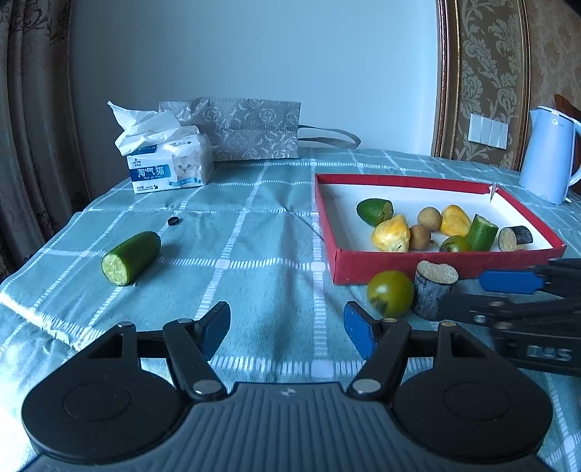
Input: Estimate the camera's range to the point at [253, 38].
(a) 24.8 inches (b) 9.5 inches (c) 15.3 inches (d) 40.2 inches
Output: a
Input: Estimate the camera's range to the point at [476, 126].
(a) 25.3 inches (b) 51.5 inches
Output: a
Input: Estimate the camera's range to the point at [109, 294].
(a) 8.0 inches (b) 13.3 inches
Output: a
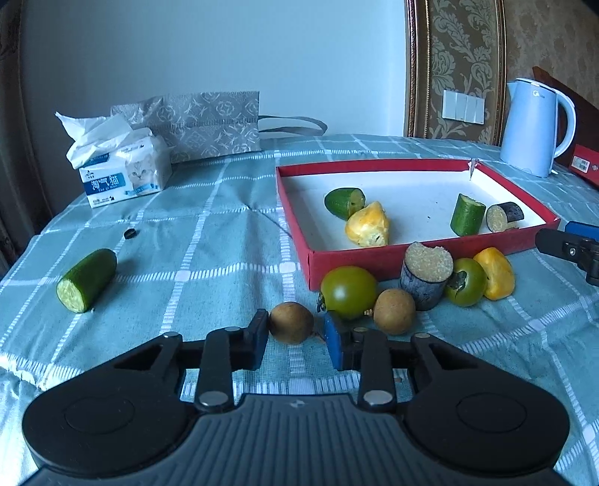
Input: Estimate the camera's range to the point at [513, 161].
(a) 19.9 inches (b) 30.3 inches
Output: a
Input: Estimate the camera's range to the point at [282, 234].
(a) 19.7 inches (b) 10.4 inches (c) 2.9 inches (d) 5.5 inches
Output: b
Input: Estimate the camera's range to the point at [390, 211].
(a) 1.8 inches (b) 6.2 inches (c) 3.3 inches (d) 11.6 inches
Output: d
